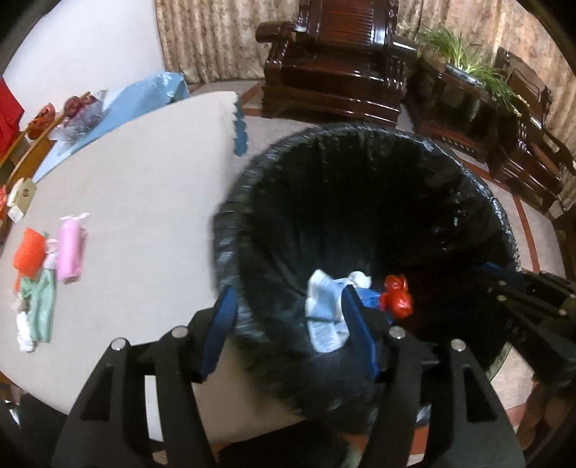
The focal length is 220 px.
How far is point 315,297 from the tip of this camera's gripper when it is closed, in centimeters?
25.5

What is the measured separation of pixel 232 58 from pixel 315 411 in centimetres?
242.2

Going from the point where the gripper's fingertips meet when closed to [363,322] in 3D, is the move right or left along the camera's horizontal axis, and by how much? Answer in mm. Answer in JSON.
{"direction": "right", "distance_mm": 31}

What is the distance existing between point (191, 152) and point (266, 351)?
29.2 centimetres

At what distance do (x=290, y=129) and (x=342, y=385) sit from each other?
4.176 ft

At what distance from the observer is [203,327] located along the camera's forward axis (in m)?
0.080

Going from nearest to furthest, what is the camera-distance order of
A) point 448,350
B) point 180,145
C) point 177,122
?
1. point 448,350
2. point 180,145
3. point 177,122

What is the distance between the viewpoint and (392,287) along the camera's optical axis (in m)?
0.355

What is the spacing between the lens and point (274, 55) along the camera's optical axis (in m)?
0.940

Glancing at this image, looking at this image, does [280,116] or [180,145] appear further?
[280,116]

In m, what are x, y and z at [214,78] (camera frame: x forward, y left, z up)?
(1.784, 0.785, 1.655)

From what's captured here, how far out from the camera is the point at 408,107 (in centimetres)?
133.7

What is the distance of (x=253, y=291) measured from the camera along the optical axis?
16.9 centimetres

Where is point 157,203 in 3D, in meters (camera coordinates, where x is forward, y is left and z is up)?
(0.243, 0.166, 0.042)

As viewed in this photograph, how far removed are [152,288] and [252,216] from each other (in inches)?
4.92

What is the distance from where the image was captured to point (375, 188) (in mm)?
310

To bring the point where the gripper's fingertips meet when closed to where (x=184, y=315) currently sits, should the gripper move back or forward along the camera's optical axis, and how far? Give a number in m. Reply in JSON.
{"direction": "forward", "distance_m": 0.042}

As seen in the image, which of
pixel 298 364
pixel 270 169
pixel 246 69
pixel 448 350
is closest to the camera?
pixel 448 350

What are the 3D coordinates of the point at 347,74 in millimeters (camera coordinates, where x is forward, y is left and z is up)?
(884, -299, 829)

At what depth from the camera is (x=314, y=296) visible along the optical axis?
0.373 metres

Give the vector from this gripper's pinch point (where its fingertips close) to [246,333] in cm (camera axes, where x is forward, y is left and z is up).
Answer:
(0.7, 2.9, -3.1)

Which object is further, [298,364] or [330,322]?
[330,322]

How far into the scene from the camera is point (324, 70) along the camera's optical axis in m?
0.906

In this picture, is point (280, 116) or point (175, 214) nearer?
point (175, 214)

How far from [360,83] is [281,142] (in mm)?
1020

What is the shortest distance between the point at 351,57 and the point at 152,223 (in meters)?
1.675

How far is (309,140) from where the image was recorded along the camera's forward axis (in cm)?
24.5
